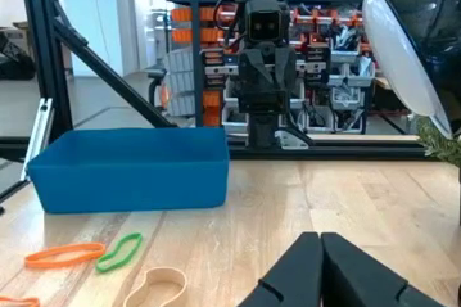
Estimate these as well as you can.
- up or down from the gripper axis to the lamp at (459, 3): up
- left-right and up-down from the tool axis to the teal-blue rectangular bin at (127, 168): 19.6 cm to the left, 11.5 cm down
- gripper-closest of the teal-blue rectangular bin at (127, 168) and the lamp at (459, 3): the lamp
